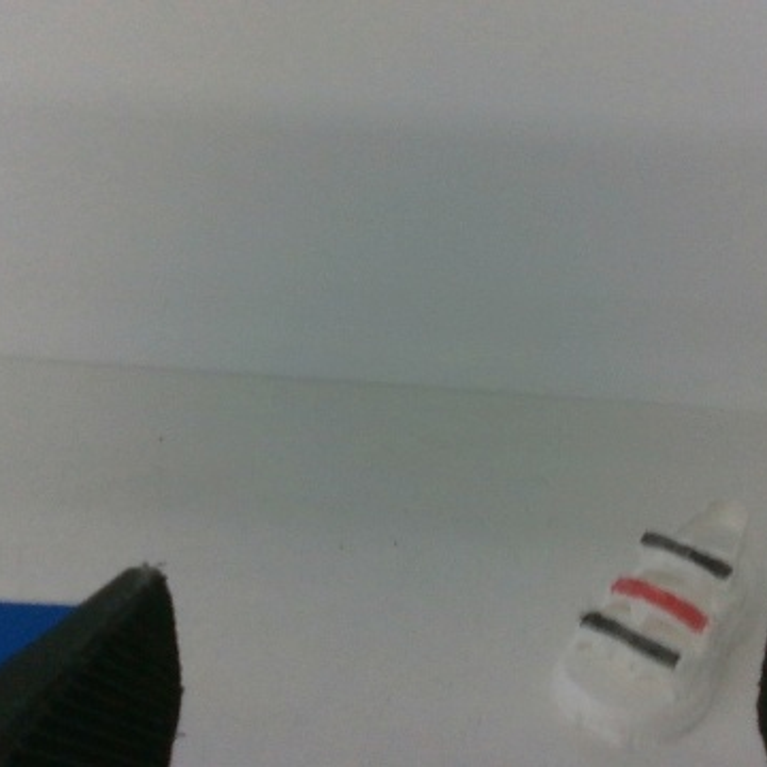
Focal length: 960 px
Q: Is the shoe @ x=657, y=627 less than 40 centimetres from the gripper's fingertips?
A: Yes
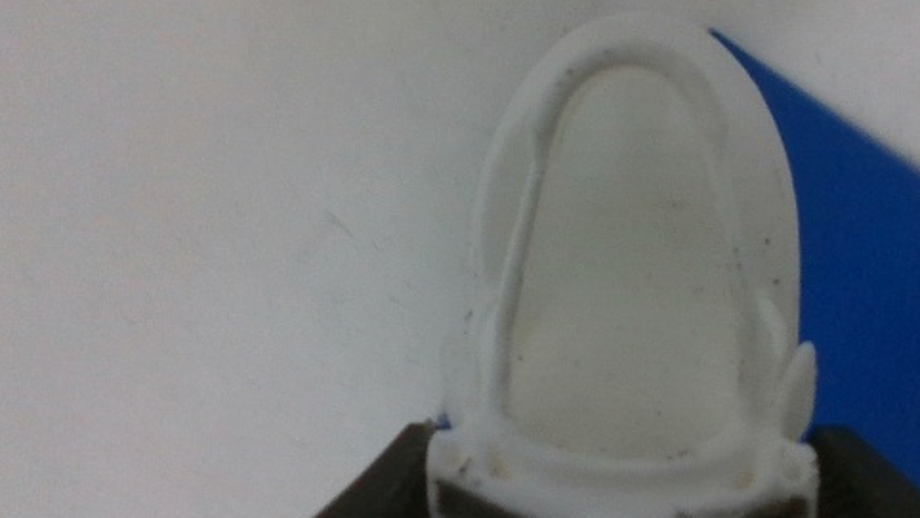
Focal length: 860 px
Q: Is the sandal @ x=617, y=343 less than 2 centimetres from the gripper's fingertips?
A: No
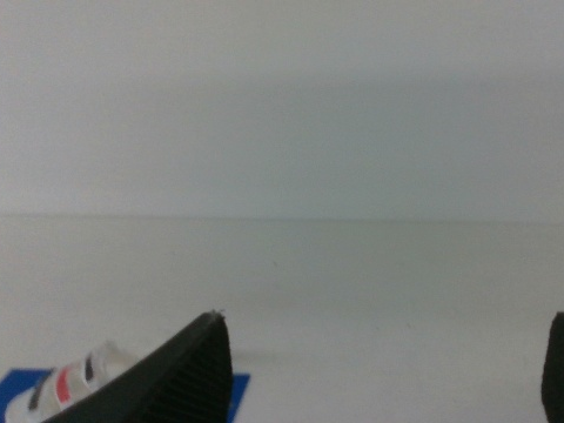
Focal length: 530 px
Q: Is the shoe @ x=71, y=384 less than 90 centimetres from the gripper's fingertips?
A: Yes
